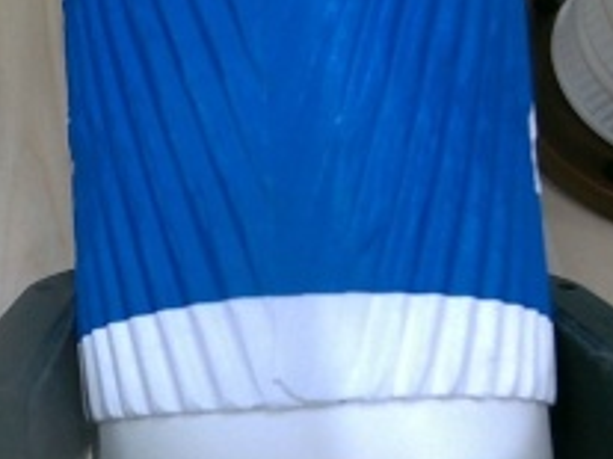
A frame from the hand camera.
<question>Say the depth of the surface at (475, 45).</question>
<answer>68 mm</answer>
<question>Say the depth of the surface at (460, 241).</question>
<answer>65 mm</answer>
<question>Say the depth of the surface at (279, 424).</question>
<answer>60 mm</answer>
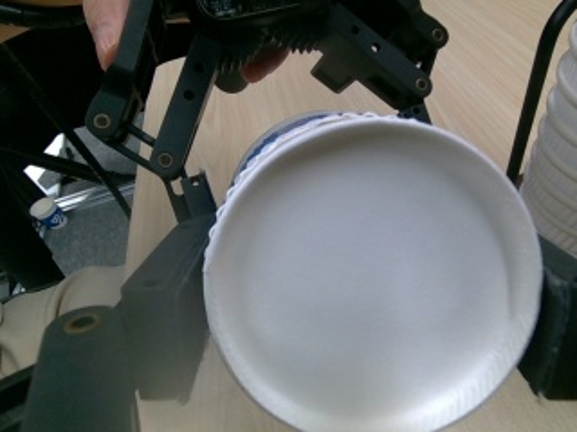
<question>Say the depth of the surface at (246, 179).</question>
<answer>72 mm</answer>
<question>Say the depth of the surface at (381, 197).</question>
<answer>74 mm</answer>
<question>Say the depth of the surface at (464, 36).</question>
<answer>392 mm</answer>
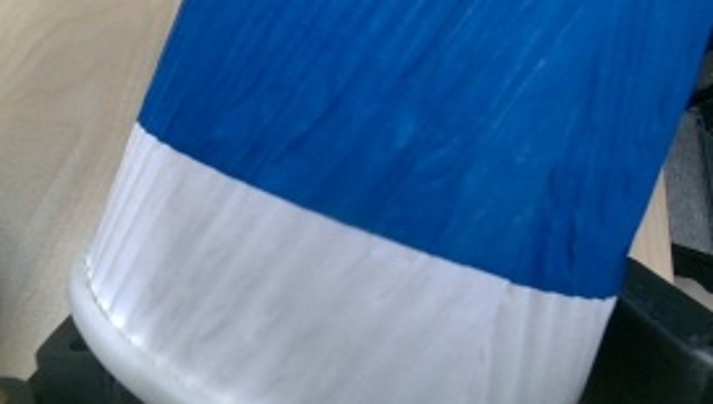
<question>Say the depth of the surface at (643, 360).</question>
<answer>73 mm</answer>
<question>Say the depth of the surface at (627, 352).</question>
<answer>76 mm</answer>
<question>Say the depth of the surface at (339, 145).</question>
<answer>55 mm</answer>
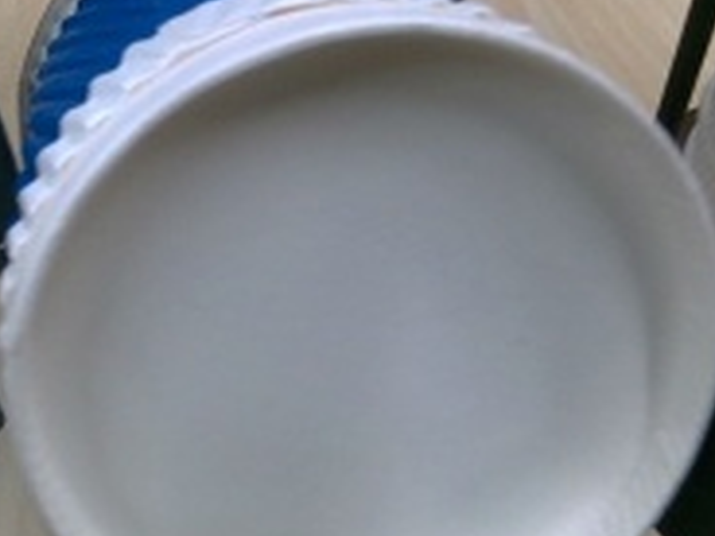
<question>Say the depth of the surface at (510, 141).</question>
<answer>71 mm</answer>
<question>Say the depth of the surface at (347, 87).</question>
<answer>65 mm</answer>
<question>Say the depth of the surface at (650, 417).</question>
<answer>82 mm</answer>
